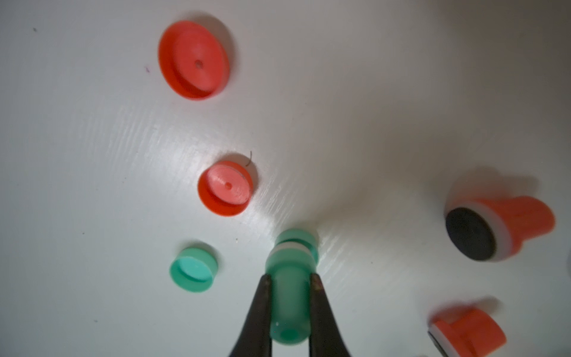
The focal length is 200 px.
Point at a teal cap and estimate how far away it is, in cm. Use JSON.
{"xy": [195, 265], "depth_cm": 12.2}
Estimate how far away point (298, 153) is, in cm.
9.8
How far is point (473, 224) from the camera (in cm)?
9.1
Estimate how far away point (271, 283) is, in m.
0.08
